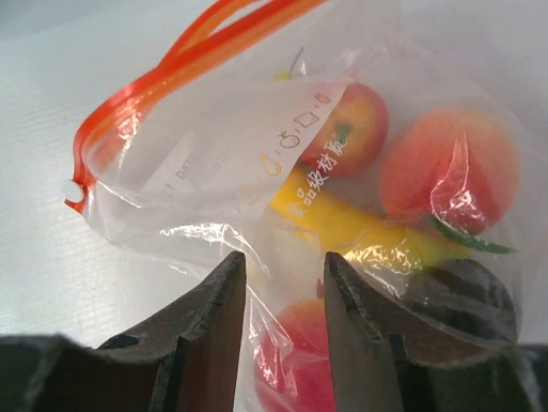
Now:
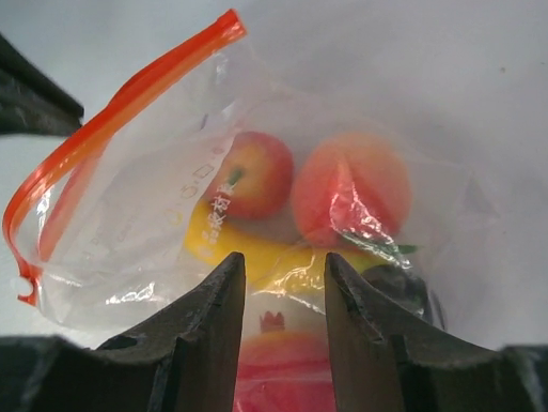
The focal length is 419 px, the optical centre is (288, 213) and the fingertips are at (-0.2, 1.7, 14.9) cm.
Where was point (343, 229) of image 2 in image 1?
[441, 214]
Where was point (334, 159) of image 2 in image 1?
[451, 136]
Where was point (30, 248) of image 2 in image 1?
[102, 166]
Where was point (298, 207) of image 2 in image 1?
[392, 179]
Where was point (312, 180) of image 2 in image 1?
[417, 153]
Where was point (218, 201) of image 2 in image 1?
[324, 159]
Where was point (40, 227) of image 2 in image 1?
[122, 153]
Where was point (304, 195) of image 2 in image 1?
[405, 168]
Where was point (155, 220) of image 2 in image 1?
[249, 166]
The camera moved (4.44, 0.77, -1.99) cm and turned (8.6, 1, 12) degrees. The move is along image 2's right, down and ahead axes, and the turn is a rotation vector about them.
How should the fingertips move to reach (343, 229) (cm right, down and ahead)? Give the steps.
Same point in image 1: (441, 214)
Lens distortion: small
Without the rotation = (441, 214) rotated by (-8.6, -1, -12) degrees = (437, 245)
Parallax in x = 437 − 343 = 94 px
Pixels from centre = 437 − 288 = 149 px
Depth = (focal length × move right − pixels from centre × move ahead) ÷ parallax = (419 × 4.44 − 149 × (-1.99)) ÷ 94 = (1860.36 − (-296.51)) ÷ 94 = 2156.87 ÷ 94 = 22.9 cm
Right of the camera = (x − centre x) × depth ÷ focal length = (343 − 288) × 22.9 ÷ 419 = 3.0 cm
Down from the camera = (y − centre y) × depth ÷ focal length = (229 − 213) × 22.9 ÷ 419 = 0.9 cm
Offset = (right, down, depth) − fingertips = (3.0, 0.9, 22.9) − (-0.2, 1.7, 14.9) = (3.2, -0.8, 8.0) cm
Between the fingers? no
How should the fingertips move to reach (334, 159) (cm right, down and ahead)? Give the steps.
Same point in image 1: (451, 136)
Lens distortion: small
Without the rotation = (451, 136) rotated by (-8.6, -1, -12) degrees = (427, 169)
Parallax in x = 427 − 334 = 93 px
Pixels from centre = 427 − 288 = 139 px
Depth = (focal length × move right − pixels from centre × move ahead) ÷ parallax = (419 × 4.44 − 139 × (-1.99)) ÷ 93 = (1860.36 − (-276.61)) ÷ 93 = 2136.97 ÷ 93 = 23.0 cm
Right of the camera = (x − centre x) × depth ÷ focal length = (334 − 288) × 23.0 ÷ 419 = 2.5 cm
Down from the camera = (y − centre y) × depth ÷ focal length = (159 − 213) × 23.0 ÷ 419 = -3.0 cm
Offset = (right, down, depth) − fingertips = (2.5, -3.0, 23.0) − (-0.2, 1.7, 14.9) = (2.7, -4.7, 8.1) cm
Between the fingers? no
